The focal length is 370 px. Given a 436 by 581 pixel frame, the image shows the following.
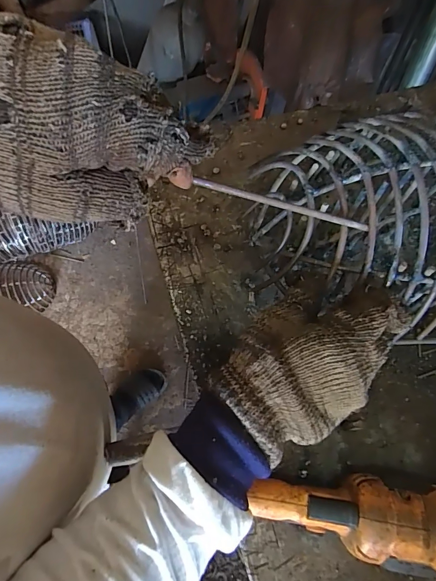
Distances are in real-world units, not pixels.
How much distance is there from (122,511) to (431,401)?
311 mm

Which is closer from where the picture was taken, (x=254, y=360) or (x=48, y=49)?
(x=48, y=49)

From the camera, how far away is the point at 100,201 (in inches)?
8.12

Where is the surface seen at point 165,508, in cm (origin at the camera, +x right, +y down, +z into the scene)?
(-3.1, 13.0, 22.2)

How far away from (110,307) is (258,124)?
98.9cm

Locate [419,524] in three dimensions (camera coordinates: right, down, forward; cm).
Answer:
(14.7, 17.1, 27.2)

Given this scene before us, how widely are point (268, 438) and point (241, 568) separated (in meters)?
1.053

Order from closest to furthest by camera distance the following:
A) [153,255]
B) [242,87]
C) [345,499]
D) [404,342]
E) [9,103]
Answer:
1. [9,103]
2. [345,499]
3. [404,342]
4. [242,87]
5. [153,255]

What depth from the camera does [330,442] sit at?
1.161 ft

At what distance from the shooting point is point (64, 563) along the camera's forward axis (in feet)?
0.693

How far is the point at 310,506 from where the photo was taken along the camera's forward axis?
0.292 meters

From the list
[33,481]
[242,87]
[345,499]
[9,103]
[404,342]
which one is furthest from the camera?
[242,87]

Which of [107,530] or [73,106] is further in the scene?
[107,530]

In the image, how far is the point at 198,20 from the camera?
1.010 m

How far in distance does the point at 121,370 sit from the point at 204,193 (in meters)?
0.940

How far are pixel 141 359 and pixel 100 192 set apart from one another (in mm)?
1111

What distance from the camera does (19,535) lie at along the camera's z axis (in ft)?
0.740

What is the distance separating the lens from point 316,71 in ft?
2.943

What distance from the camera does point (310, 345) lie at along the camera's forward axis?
250 mm

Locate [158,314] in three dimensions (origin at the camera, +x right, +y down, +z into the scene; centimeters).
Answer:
(-21.1, 8.6, 132.8)

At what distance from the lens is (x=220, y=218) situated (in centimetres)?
42.9

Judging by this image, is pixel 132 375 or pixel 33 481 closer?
pixel 33 481

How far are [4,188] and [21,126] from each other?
3.4cm
